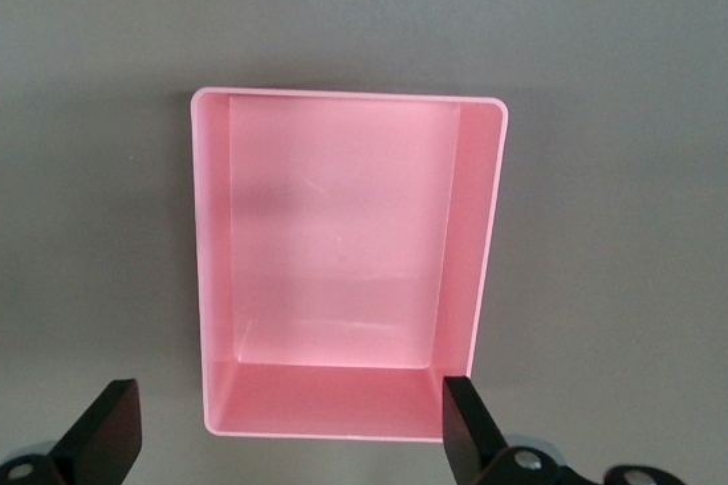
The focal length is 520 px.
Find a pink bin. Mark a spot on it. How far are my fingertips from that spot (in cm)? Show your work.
Where the fingertips would meet: pixel (291, 386), depth ≈ 16.4 cm
Pink bin: pixel (475, 264), depth ≈ 44.8 cm
Forward = object depth - fingertip depth = 44.8 - 16.4 = 28.4 cm
Right of the fingertips ≈ 14.2 cm
Down from the fingertips ≈ -0.3 cm
Distance = sqrt(forward^2 + right^2 + down^2) = sqrt(28.4^2 + 14.2^2 + (-0.3)^2) = 31.8 cm
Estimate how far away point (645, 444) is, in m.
0.606
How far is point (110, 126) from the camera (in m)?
0.492
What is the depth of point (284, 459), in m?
0.618
